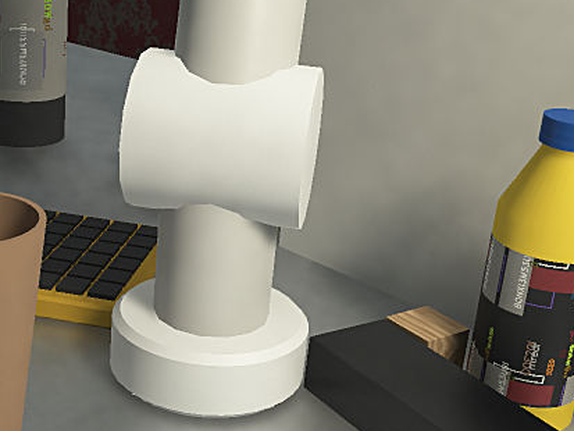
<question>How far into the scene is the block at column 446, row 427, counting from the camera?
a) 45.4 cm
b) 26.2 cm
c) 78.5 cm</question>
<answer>a) 45.4 cm</answer>
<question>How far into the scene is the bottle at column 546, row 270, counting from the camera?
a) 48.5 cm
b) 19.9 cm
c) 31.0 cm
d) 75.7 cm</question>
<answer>a) 48.5 cm</answer>
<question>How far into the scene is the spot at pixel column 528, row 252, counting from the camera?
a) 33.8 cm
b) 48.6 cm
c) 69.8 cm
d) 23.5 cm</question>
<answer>b) 48.6 cm</answer>
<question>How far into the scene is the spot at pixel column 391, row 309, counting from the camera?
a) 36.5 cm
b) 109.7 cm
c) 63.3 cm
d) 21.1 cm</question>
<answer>c) 63.3 cm</answer>
